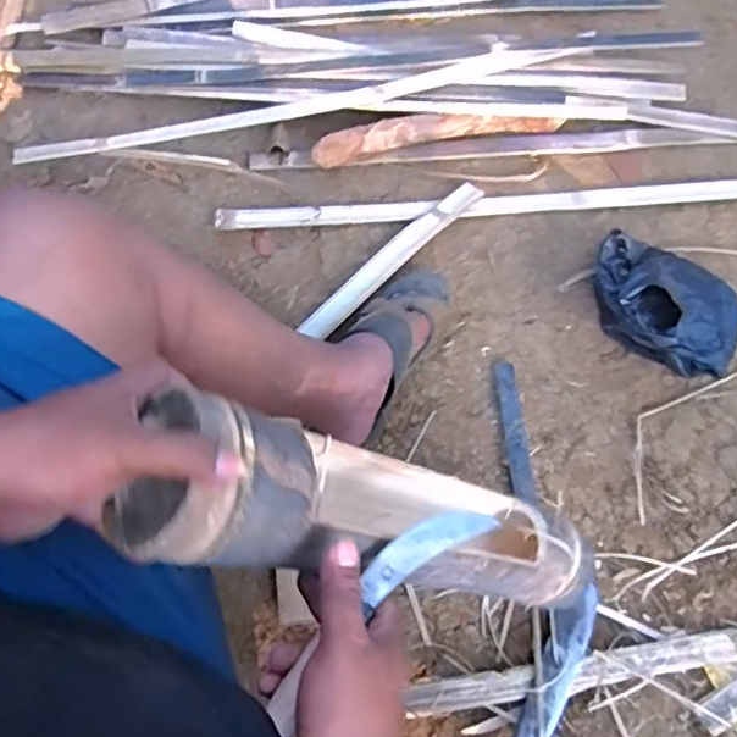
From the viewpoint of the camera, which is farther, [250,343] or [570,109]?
[570,109]

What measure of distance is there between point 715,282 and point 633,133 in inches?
12.32

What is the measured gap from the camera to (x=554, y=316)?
93.2cm

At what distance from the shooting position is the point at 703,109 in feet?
3.611

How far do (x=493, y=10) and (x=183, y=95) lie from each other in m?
0.557

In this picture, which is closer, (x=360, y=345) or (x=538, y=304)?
(x=360, y=345)

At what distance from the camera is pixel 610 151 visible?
105.6 centimetres

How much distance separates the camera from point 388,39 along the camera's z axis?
1.141 meters

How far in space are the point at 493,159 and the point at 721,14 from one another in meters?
0.555

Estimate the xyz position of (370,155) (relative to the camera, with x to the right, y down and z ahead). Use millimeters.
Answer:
(3, -318, 1028)

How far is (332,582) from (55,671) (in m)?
0.148

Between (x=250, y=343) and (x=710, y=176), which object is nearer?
(x=250, y=343)

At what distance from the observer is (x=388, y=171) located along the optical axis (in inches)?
40.74

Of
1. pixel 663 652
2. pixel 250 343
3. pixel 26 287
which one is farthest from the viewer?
pixel 663 652

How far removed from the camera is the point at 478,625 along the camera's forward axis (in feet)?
2.499

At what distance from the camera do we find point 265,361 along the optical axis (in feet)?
2.126

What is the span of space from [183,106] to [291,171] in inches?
8.41

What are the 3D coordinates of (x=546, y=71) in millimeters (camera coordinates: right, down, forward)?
(273, -458, 1058)

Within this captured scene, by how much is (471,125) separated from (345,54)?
0.241 m

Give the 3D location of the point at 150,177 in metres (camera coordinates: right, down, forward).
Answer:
(-0.333, -0.292, 1.053)

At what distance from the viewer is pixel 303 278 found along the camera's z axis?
3.176ft

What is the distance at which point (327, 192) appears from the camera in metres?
1.023

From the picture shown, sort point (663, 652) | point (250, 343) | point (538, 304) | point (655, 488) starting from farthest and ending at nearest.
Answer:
point (538, 304), point (655, 488), point (663, 652), point (250, 343)
